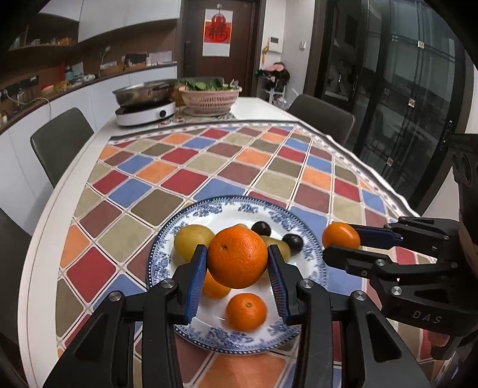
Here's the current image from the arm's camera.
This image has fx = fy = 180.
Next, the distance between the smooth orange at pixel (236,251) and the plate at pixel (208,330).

~11.0 centimeters

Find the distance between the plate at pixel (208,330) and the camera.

~14.5 centimeters

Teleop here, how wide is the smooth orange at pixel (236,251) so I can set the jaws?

~3.6 centimeters

